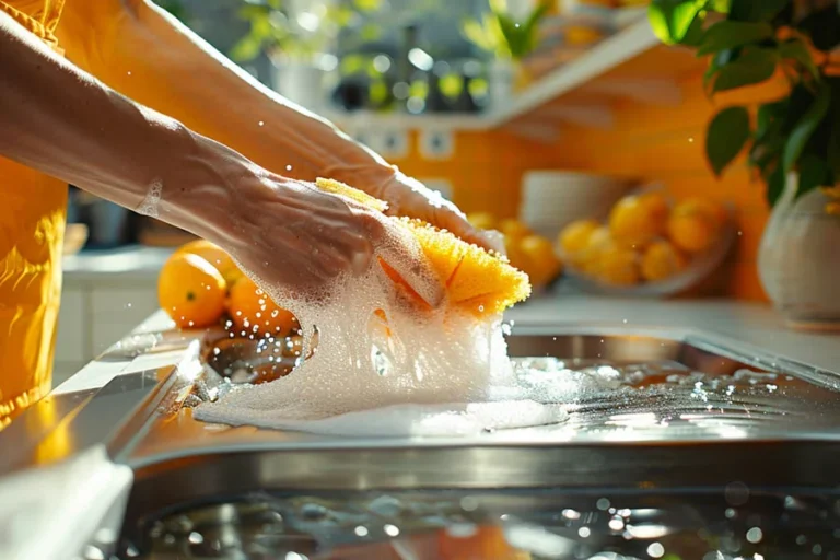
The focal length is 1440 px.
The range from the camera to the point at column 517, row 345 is 1.45 m.
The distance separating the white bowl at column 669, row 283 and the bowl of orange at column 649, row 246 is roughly 0.06 m.
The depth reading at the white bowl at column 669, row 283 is 1.77 m.
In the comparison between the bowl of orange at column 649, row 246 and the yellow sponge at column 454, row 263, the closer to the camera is the yellow sponge.
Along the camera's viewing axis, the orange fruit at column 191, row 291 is 1.43 m out.
